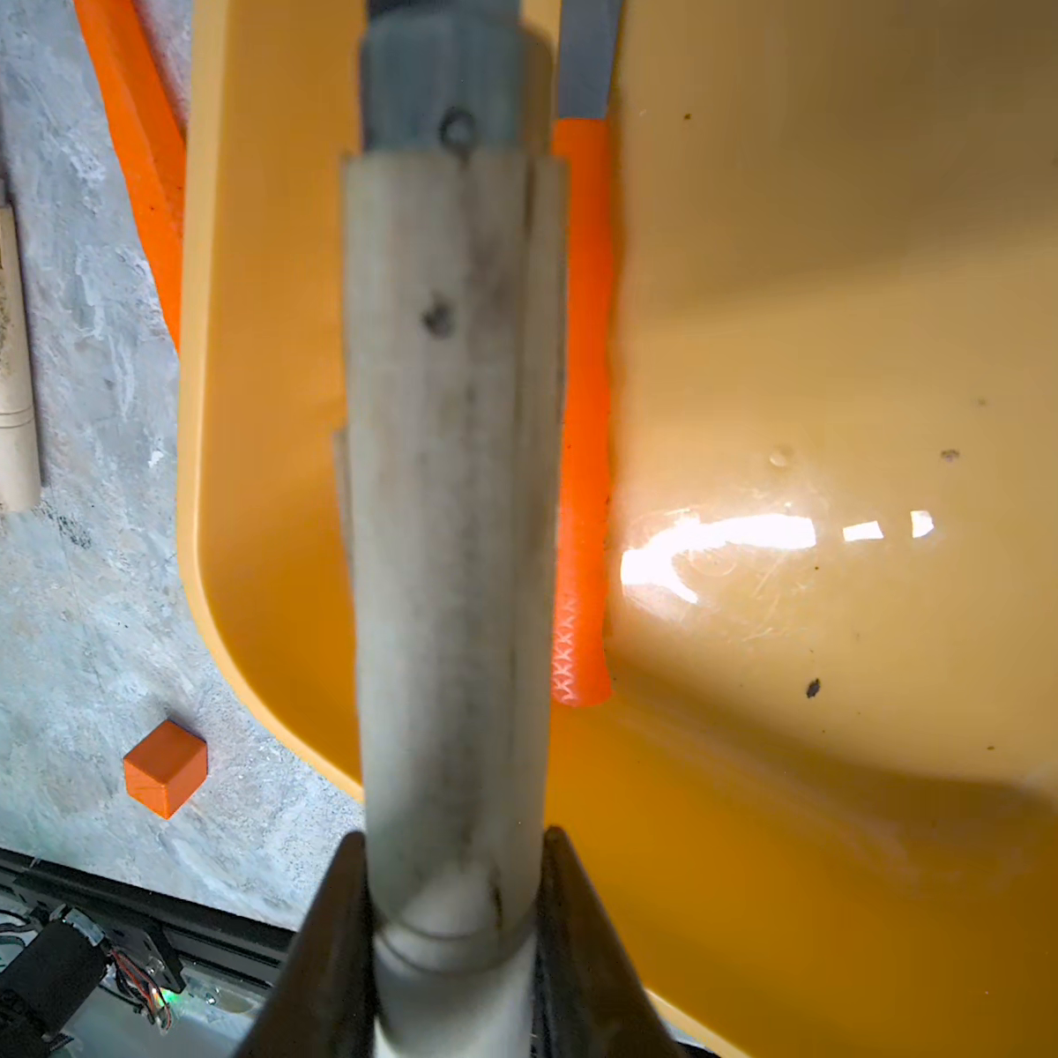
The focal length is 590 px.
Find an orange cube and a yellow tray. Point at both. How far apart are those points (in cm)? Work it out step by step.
Orange cube: pixel (169, 758), depth ≈ 31.4 cm
Yellow tray: pixel (945, 339), depth ≈ 12.5 cm
Gap across the image ≈ 29.4 cm
Depth gap = 31.4 - 12.5 = 18.9 cm
Total distance = √(gap across the image² + depth gap²) = √(29.4² + 18.9²) = 35.0 cm
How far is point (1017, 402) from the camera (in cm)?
12.4
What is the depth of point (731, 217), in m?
0.132
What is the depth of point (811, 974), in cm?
14.6
